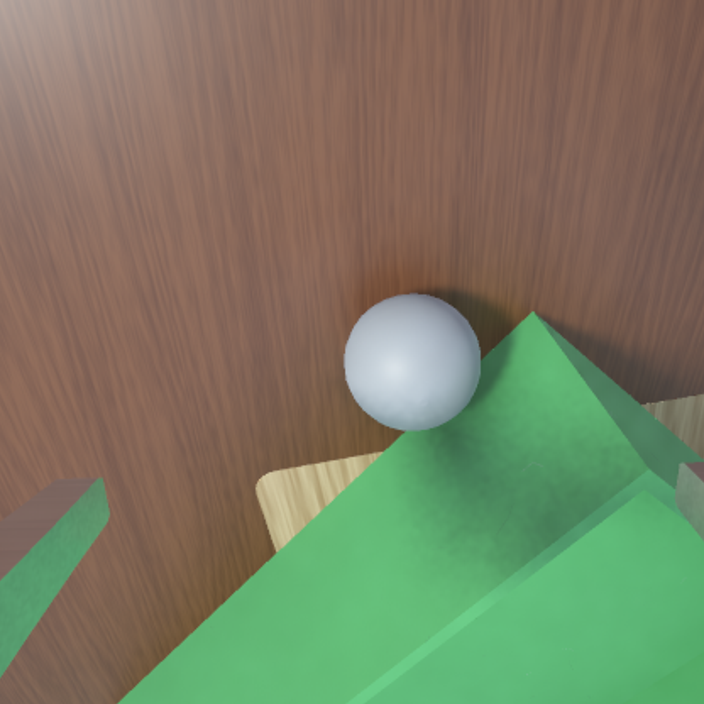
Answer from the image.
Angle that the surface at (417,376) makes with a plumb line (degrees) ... 68
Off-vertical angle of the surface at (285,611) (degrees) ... 0
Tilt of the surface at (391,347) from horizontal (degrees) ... 50
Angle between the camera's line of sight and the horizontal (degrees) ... 58
